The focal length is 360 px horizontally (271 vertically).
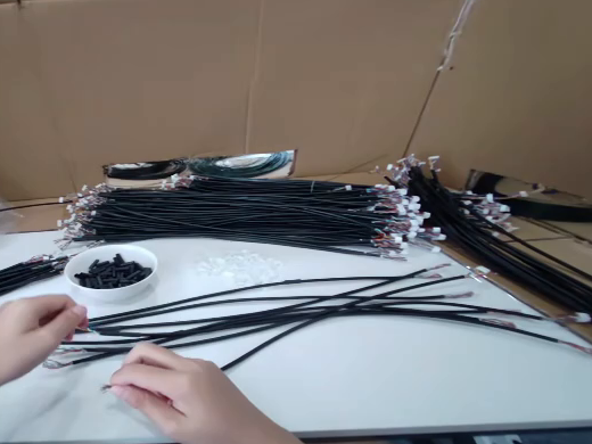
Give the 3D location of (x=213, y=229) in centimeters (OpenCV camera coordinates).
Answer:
(-12.5, 1.5, 57.5)

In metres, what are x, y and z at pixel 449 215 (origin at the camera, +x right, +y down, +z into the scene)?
(0.205, -0.010, 0.661)

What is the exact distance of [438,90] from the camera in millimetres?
824

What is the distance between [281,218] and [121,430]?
1.410 ft

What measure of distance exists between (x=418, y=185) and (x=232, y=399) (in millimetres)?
564

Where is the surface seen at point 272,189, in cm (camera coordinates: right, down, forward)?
(-4.4, -8.1, 71.8)

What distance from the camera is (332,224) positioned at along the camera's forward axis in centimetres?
60.3

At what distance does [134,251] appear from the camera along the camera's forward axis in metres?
0.45

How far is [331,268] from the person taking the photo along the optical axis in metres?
0.53

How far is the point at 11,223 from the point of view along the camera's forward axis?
0.52 metres

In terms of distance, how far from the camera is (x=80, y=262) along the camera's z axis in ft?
1.38

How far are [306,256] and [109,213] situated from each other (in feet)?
1.04

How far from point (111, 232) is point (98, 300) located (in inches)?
7.46

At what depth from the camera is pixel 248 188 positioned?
710 mm

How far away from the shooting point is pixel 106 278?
41.4 cm

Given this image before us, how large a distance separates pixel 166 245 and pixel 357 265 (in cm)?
26.1

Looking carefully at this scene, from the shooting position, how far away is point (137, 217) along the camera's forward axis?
554mm
